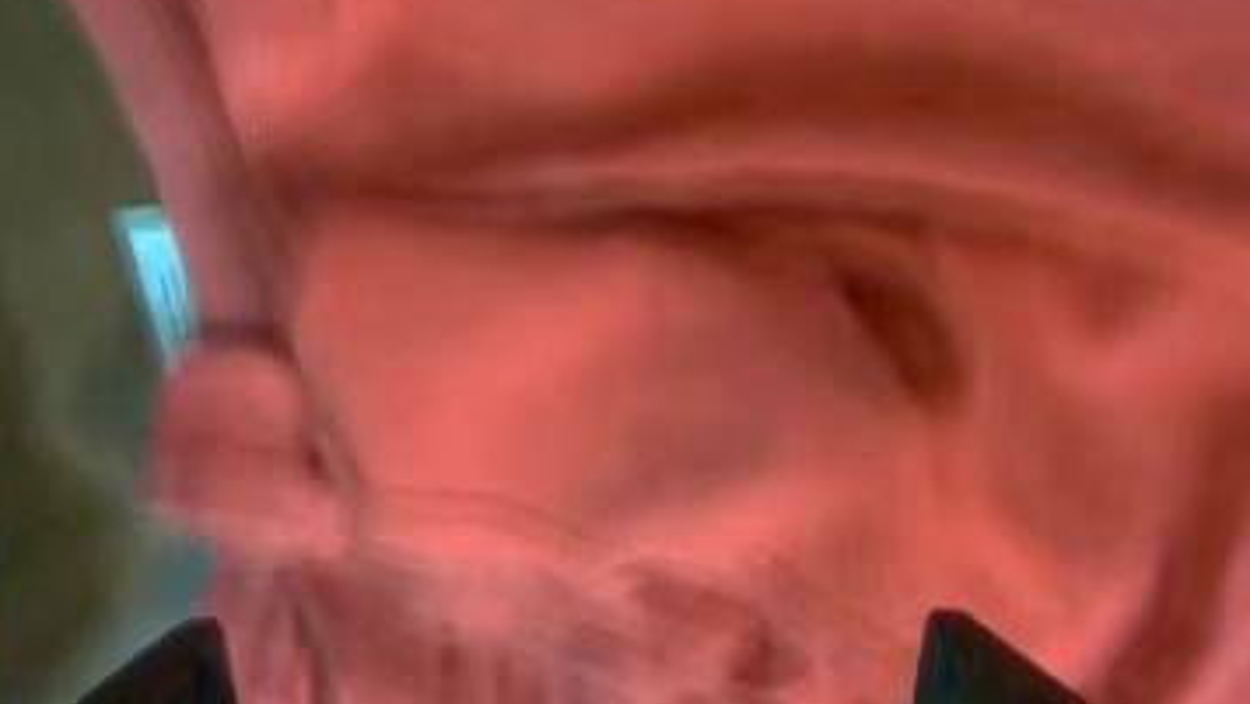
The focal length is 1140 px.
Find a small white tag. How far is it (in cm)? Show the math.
Position in the image: (155, 257)
Endpoints: (138, 208), (182, 345)
Apparent span = sqrt((182 - 138)^2 + (345 - 208)^2) = 144 px
True span: about 2.9 cm
Distance = focal length * true span / apparent span = 1140 * 2.9 / 144 = 23.0 cm
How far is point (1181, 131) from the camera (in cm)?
19.5
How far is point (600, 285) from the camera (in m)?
0.196
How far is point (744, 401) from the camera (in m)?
0.199
